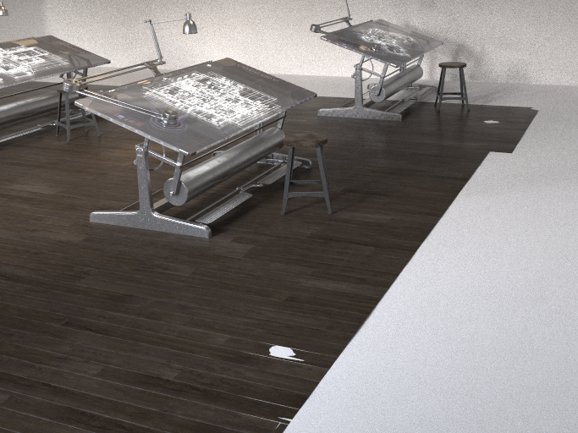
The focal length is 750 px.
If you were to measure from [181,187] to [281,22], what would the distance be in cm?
666

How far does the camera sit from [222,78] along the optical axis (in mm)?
6101

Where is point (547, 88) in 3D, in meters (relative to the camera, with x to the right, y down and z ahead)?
(3.35, -1.66, 9.57)

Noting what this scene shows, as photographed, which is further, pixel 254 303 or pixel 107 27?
pixel 107 27

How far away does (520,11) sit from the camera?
965 centimetres

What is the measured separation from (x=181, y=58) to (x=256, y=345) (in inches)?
359

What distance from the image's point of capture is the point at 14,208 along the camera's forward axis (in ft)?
18.8

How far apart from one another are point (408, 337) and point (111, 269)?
1909 millimetres

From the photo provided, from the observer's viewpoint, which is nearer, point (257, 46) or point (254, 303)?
point (254, 303)

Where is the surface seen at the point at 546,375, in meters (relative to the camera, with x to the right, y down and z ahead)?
(1.13, 0.69, 3.30)

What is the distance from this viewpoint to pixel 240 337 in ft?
12.3

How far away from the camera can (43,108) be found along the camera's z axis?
8.20 m

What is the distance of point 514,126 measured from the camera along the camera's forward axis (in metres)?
7.66

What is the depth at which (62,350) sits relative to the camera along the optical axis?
3.68 m

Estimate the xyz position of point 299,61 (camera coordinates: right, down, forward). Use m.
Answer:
(0.15, -2.35, 11.21)

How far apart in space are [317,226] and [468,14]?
5991 mm

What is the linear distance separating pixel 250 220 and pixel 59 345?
188 centimetres

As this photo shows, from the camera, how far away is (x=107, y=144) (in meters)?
7.56

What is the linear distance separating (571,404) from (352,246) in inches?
75.9

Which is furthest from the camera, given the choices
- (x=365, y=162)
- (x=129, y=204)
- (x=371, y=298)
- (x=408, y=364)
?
(x=365, y=162)

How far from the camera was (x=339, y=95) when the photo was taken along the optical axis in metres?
9.57

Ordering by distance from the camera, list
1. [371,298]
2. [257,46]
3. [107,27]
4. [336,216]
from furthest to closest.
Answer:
[107,27] > [257,46] > [336,216] > [371,298]

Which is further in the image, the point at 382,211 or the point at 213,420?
the point at 382,211
